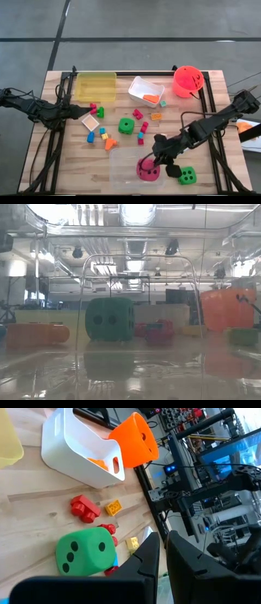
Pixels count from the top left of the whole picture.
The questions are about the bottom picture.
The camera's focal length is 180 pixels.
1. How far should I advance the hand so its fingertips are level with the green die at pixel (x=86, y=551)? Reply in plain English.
Measured along the approach axis, the fingertips are short of the green die at pixel (x=86, y=551) by 5.8 inches.
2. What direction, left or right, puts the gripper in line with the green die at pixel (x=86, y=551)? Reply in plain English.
Relative to the gripper, the green die at pixel (x=86, y=551) is on the left.
